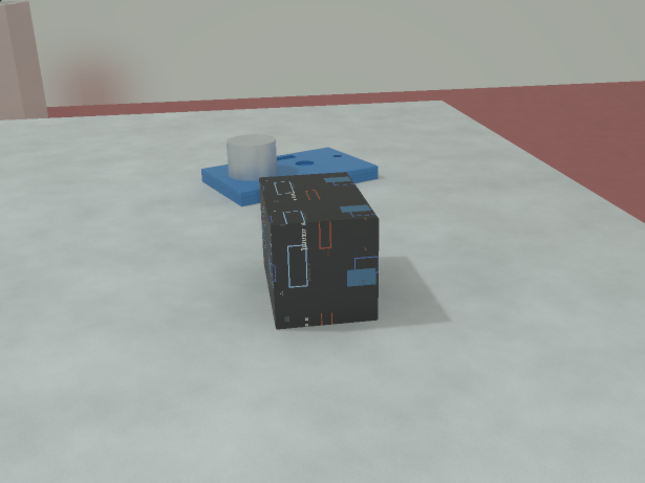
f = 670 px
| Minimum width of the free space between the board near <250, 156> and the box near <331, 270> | 12.5 centimetres |
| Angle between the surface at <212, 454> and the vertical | 90 degrees |
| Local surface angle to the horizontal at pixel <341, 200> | 0 degrees |
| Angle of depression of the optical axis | 22 degrees |
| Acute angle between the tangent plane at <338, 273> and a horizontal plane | 90 degrees |
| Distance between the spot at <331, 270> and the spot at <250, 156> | 24.8 centimetres |
